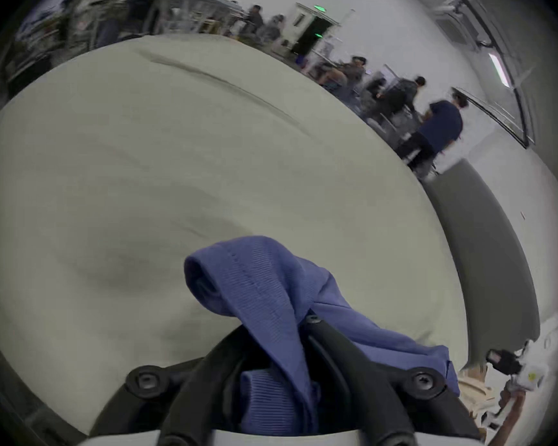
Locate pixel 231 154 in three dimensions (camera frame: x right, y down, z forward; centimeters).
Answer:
(-6.1, -8.8, 22.2)

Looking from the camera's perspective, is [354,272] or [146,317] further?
[354,272]

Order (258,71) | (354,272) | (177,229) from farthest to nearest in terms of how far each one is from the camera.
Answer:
(258,71) > (354,272) > (177,229)

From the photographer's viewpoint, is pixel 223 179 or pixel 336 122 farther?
pixel 336 122

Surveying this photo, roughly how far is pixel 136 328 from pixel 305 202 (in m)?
0.236

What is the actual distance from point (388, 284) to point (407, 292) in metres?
0.081

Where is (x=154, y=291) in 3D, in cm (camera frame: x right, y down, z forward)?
(-9.7, 5.2, 11.6)

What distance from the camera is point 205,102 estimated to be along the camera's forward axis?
0.833 ft

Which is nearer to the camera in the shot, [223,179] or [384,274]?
[223,179]

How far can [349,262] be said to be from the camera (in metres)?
0.240

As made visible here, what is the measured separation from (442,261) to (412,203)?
0.303 metres

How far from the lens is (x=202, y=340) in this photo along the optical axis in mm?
117

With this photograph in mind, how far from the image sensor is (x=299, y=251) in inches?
8.07

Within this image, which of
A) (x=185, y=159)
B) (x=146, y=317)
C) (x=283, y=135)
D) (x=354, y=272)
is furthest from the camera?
(x=283, y=135)

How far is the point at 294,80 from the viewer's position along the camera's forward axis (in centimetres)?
65.9

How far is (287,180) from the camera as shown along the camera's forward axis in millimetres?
252

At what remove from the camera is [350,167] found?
0.407 meters

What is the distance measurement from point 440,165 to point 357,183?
832.7 centimetres

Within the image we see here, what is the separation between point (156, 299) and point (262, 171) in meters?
0.190

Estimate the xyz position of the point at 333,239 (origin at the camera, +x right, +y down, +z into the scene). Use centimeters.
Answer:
(7.5, 2.2, 24.5)

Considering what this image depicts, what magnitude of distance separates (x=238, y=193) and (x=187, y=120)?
0.141 m

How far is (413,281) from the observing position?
330 mm

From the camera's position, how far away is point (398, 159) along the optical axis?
108.0 centimetres
